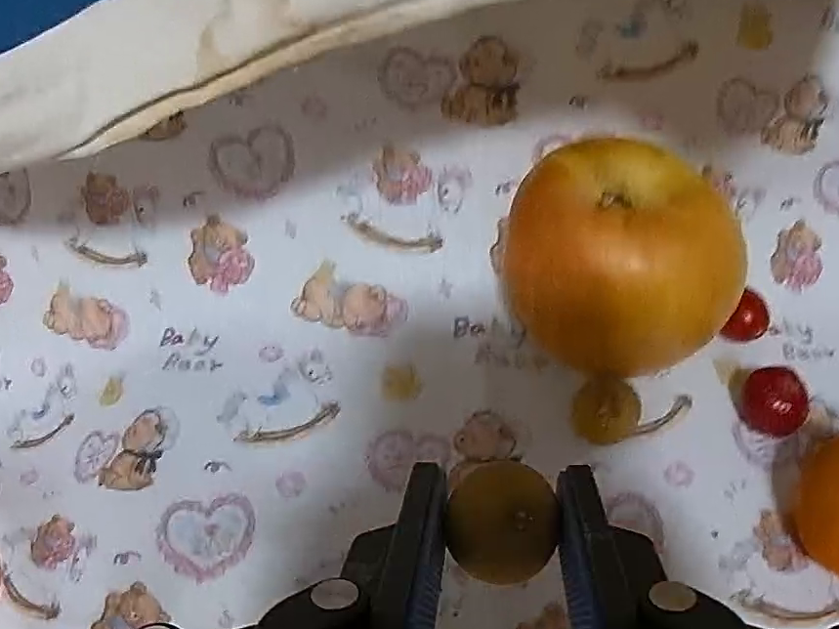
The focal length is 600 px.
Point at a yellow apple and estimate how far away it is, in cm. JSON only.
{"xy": [624, 259], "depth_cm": 17.3}
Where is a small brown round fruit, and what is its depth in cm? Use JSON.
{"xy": [505, 519], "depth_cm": 10.7}
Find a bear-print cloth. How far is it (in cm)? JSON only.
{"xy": [174, 364], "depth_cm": 22.8}
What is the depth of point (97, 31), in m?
0.123
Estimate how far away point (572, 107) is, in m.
0.220
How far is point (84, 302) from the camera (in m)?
0.233
